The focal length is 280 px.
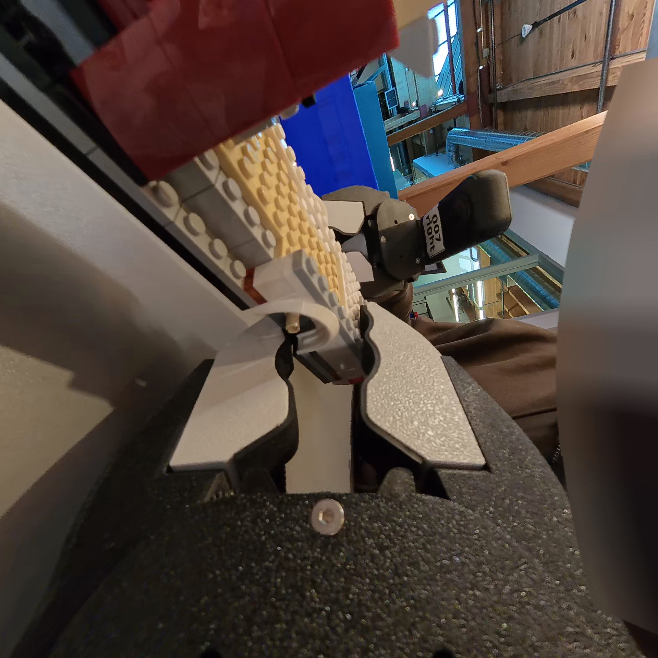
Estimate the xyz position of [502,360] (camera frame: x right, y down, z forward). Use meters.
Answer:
(0.232, 0.042, 0.369)

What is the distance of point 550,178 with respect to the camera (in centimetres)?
382.8

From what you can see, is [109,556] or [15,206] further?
[15,206]

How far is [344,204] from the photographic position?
8.89 inches

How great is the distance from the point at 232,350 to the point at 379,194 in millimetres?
210

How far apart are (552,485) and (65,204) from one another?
0.529 ft

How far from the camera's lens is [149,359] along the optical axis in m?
0.110

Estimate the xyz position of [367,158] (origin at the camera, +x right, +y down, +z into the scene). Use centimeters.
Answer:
(5.0, -22.0, 35.7)

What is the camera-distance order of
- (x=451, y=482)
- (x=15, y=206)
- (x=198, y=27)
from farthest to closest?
1. (x=15, y=206)
2. (x=451, y=482)
3. (x=198, y=27)

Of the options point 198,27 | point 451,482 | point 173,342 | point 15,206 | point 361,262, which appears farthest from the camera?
point 361,262

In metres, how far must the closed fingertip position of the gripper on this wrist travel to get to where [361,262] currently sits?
0.105

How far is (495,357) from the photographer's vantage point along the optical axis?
0.374 meters

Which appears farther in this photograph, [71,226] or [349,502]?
[71,226]

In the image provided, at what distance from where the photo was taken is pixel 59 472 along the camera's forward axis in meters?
0.076

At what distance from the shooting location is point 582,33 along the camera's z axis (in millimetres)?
2934

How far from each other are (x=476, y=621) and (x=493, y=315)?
220.40 inches

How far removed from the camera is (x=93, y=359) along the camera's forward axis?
0.299 ft

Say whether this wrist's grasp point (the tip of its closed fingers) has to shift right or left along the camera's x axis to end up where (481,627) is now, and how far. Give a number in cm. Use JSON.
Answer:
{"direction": "right", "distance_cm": 2.2}

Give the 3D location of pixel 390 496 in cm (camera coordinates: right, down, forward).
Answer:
(1.2, 3.2, 5.3)

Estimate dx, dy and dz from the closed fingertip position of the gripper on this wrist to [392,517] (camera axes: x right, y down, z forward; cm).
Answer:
(1.2, 4.3, -9.5)

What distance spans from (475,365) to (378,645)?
1.258 ft

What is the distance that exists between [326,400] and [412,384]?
20.8cm

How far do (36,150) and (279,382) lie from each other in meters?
0.110

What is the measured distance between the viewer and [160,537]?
4.7cm

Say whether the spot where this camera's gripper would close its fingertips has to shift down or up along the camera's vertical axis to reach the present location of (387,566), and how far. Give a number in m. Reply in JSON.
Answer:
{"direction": "down", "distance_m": 0.047}

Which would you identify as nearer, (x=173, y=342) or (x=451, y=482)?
(x=451, y=482)

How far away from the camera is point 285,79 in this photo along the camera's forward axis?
0.043 metres
